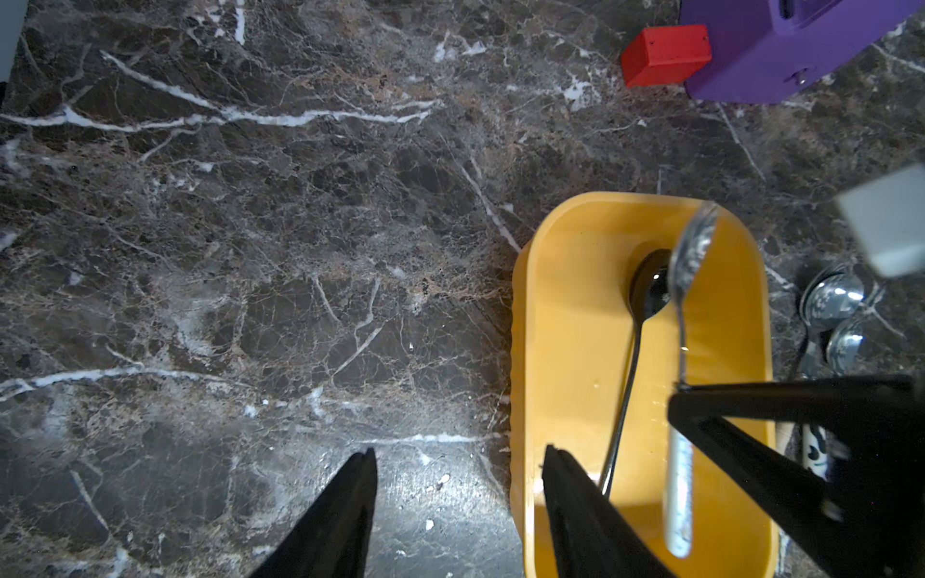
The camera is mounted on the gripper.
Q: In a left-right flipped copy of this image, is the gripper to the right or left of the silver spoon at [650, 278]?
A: right
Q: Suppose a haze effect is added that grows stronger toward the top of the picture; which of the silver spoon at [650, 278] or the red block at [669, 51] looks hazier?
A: the red block
